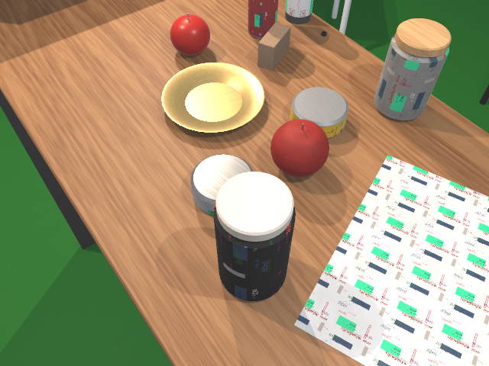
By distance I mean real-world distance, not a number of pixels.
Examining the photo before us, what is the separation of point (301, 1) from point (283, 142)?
1.195ft

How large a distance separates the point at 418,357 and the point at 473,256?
156 millimetres

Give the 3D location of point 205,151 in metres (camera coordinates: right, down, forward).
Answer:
(-0.058, -0.047, 0.676)

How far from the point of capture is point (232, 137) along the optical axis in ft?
2.274

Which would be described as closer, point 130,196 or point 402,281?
point 402,281

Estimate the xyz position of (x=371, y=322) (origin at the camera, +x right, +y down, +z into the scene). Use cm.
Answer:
(14.4, 15.8, 52.0)

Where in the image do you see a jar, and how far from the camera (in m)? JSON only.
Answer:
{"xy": [254, 234], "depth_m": 0.417}

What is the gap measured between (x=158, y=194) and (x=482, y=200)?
441mm

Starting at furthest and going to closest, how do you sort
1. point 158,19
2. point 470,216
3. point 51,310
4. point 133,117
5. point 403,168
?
point 51,310 > point 158,19 > point 133,117 > point 403,168 > point 470,216

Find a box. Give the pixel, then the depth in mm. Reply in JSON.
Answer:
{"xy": [273, 46], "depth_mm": 751}

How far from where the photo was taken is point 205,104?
732 mm

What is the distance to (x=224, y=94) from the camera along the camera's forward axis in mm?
745

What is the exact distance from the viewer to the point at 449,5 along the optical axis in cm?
256.2

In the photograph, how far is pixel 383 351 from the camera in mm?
501

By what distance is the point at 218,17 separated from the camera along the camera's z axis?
883mm

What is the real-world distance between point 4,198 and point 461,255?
1.684 m

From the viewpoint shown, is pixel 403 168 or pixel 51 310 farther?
pixel 51 310

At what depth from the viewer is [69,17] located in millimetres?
883

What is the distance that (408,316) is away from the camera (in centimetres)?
52.5
